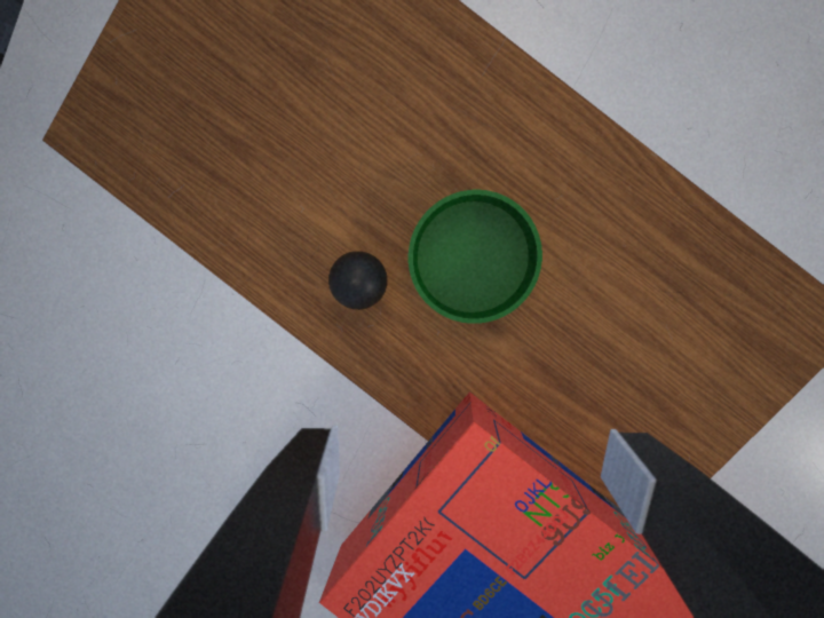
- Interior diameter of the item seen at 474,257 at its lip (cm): 7.8cm
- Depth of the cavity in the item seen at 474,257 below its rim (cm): 2.5cm
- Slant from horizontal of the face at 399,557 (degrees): 0°
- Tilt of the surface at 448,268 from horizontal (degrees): 0°
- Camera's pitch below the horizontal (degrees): 81°
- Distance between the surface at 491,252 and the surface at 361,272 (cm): 9.2cm
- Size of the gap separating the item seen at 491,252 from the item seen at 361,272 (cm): 1.7cm
